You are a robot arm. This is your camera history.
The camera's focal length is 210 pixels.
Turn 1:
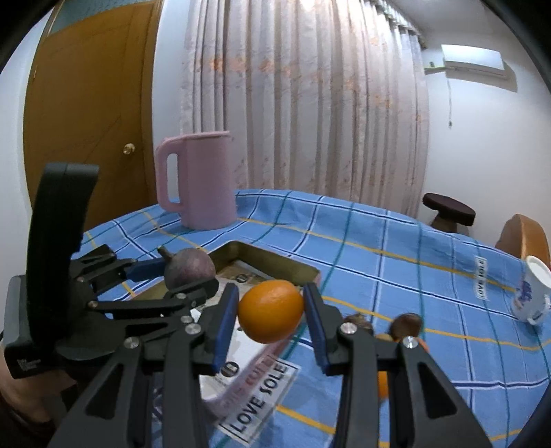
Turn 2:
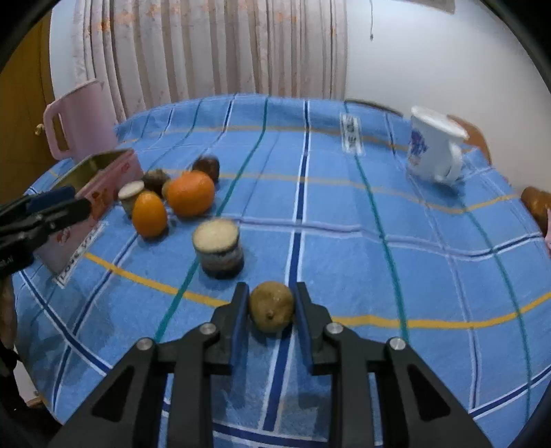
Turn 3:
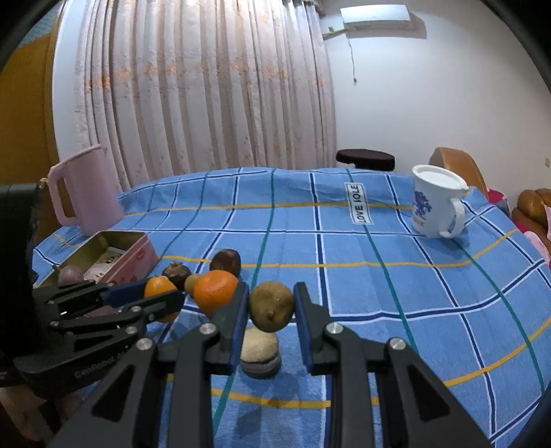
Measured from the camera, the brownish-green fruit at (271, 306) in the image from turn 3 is ten centimetres away.
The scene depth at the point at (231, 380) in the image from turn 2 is ten centimetres.
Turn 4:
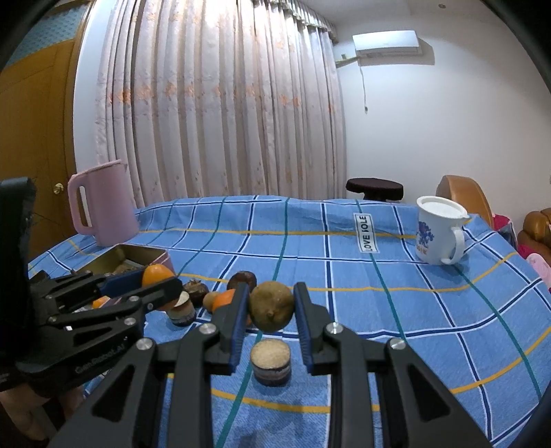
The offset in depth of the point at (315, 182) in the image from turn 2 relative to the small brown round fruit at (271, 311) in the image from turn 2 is twelve centimetres.
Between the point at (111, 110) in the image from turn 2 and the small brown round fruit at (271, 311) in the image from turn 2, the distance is one hundred eighteen centimetres.
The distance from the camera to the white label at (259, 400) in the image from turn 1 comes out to fourteen centimetres.
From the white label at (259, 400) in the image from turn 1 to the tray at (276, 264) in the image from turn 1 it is eighteen centimetres.
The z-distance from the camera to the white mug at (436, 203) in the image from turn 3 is twenty-three centimetres.
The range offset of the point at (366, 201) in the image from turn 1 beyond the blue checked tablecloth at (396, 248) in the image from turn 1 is one hundred twenty-nine centimetres.
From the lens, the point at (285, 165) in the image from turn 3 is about one hundred eighty-four centimetres away.
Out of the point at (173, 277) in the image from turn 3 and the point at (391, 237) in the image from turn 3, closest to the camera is the point at (173, 277) in the image from turn 3.
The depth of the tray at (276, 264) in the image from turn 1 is twenty-nine centimetres.
